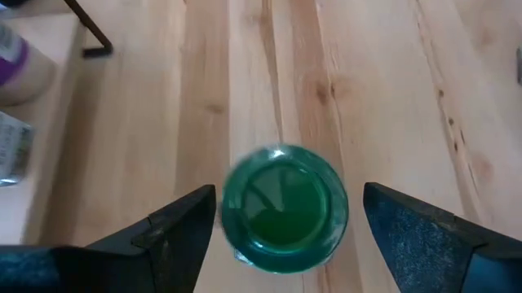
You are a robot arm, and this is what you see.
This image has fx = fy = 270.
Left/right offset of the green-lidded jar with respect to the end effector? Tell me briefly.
0.2 cm to the left, more or less.

